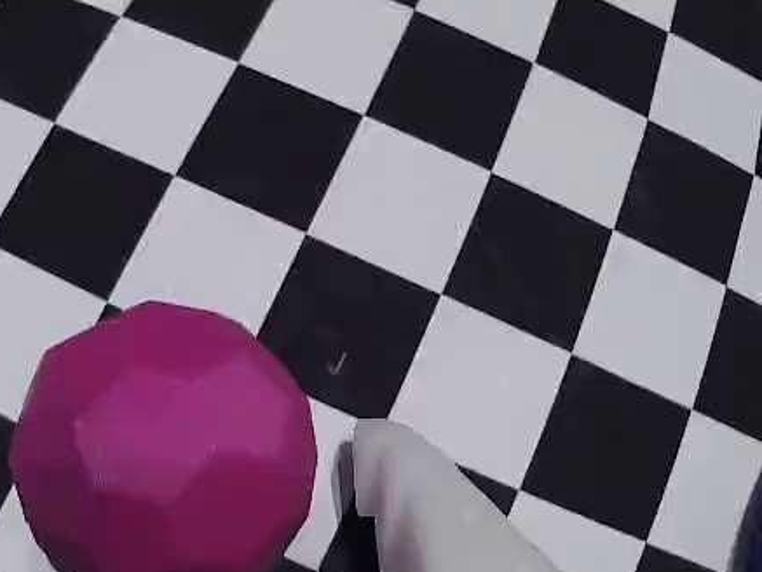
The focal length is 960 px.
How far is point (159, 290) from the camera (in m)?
0.128
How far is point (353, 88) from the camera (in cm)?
13.8
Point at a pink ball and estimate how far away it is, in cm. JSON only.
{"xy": [163, 452], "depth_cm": 9.0}
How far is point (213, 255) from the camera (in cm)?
13.0
